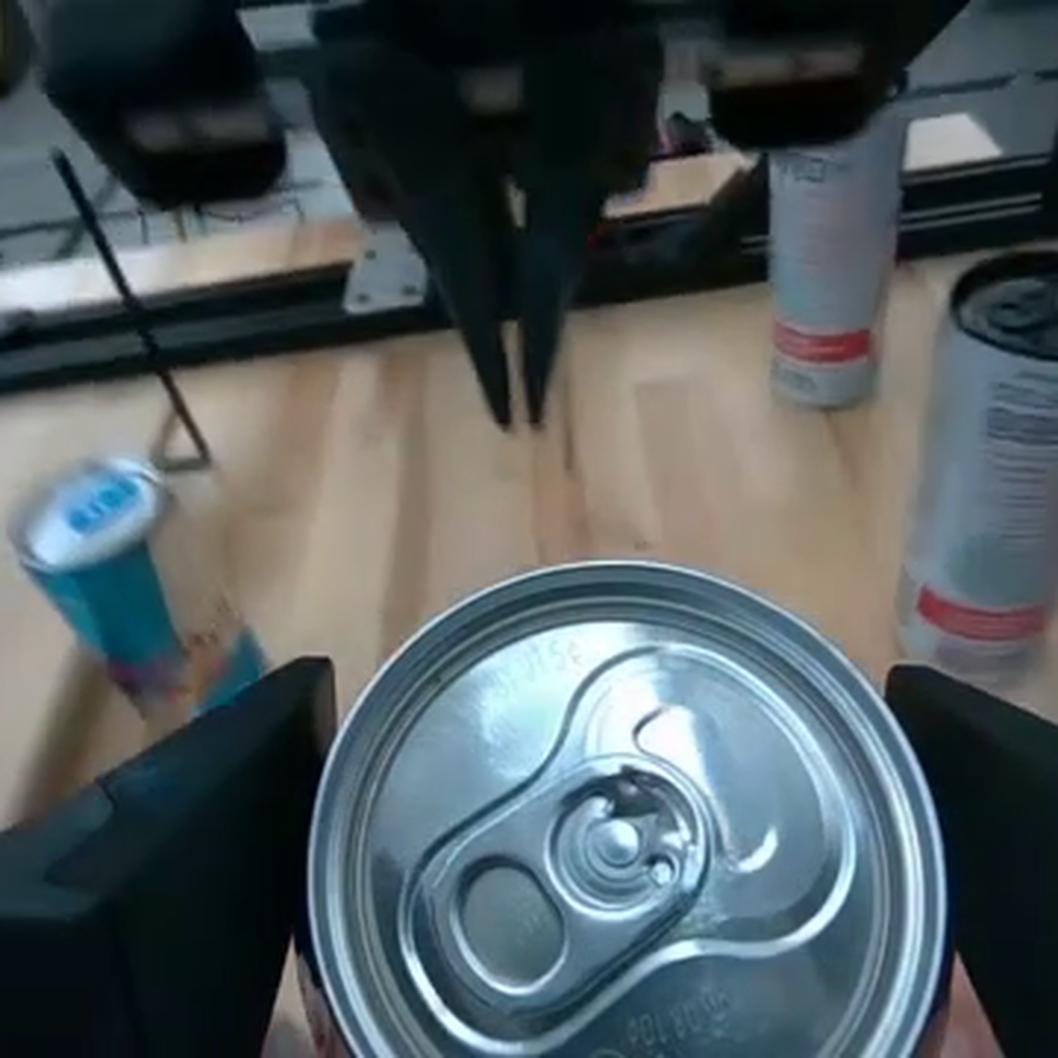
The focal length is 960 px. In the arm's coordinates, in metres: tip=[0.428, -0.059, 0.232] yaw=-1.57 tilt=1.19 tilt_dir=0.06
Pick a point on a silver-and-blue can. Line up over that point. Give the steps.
Silver-and-blue can: pixel (127, 574)
Where the gripper would land: (613, 703)
Offset right in the picture ≈ -0.157 m
Offset up in the picture ≈ 0.149 m
Picture right, in the arm's axes = (cos(yaw), sin(yaw)) = (cos(-1.57), sin(-1.57)) = (0.001, -1.000)
Picture up, in the arm's axes = (-sin(yaw), cos(yaw)) = (1.000, 0.001)
Move = offset right × picture right + offset up × picture up = -0.157 × (0.001, -1.000) + 0.149 × (1.000, 0.001) = (0.149, 0.157) m
Target = tip + move = (0.428, -0.059) + (0.149, 0.157) = (0.577, 0.098) m
Distance to move = √(0.149² + 0.157²) = 0.216 m
Lined up before the move (within 0.02 m)? 0.216 ≥ 0.02, so no
